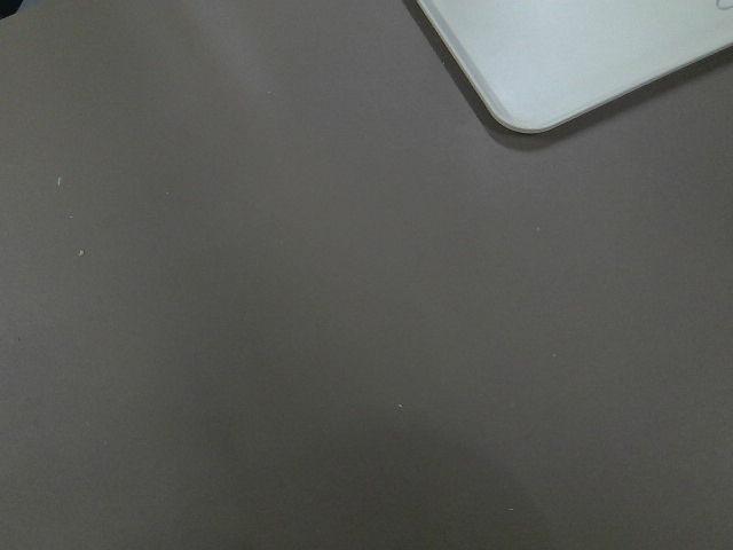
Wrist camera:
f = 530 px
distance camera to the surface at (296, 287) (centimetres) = 40
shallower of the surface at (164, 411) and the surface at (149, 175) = surface at (164, 411)
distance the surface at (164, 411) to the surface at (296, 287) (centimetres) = 13
